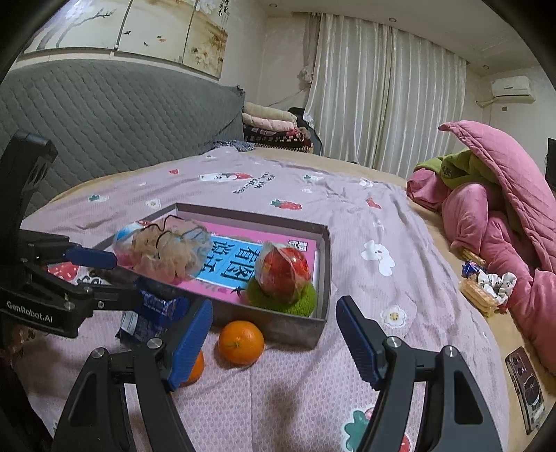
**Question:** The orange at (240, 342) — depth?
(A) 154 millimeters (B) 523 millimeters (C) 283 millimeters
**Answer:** A

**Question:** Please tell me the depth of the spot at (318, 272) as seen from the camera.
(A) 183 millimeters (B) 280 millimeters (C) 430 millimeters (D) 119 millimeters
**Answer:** B

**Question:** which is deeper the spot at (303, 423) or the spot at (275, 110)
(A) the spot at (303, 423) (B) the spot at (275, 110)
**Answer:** B

